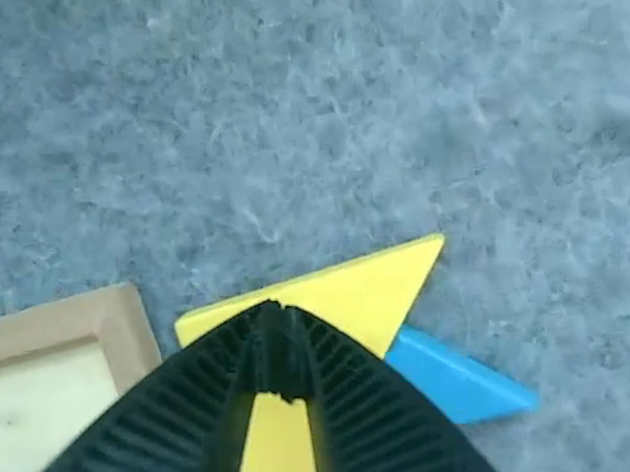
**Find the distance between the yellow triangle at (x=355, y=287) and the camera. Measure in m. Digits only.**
0.135

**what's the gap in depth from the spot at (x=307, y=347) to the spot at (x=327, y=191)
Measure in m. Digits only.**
0.032

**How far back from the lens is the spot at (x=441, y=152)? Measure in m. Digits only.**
0.135

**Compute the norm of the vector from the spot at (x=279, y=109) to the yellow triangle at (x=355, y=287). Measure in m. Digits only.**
0.047

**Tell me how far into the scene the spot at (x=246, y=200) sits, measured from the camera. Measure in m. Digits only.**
0.145

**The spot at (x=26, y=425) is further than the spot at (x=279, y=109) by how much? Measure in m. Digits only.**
0.022

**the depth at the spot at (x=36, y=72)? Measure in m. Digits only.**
0.149

